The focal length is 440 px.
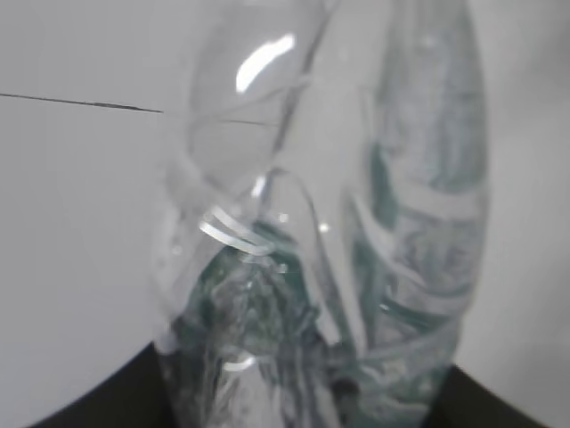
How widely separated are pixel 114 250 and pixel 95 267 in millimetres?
20

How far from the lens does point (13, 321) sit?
32.6 cm

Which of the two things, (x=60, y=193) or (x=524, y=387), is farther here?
(x=60, y=193)

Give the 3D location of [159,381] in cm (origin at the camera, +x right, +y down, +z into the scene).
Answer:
(-2.2, 3.2, 7.7)

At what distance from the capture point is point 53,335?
13.20 inches

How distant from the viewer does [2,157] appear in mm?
356

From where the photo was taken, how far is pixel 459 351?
27.8 centimetres

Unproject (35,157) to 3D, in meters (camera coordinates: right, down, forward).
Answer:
(-0.204, -0.034, 0.362)

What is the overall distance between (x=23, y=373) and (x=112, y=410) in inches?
12.40

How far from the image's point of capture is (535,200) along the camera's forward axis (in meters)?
0.229

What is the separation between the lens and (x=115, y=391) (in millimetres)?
73

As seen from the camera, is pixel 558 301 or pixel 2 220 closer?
pixel 558 301

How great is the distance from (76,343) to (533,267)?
12.56 inches

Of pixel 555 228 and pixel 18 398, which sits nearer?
pixel 555 228

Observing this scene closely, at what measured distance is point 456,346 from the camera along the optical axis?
27.1 cm

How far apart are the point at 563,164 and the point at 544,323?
7.8 centimetres

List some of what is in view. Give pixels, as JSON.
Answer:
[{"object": "clear ribbed bottle", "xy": [338, 232]}]

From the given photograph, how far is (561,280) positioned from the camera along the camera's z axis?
21.0cm
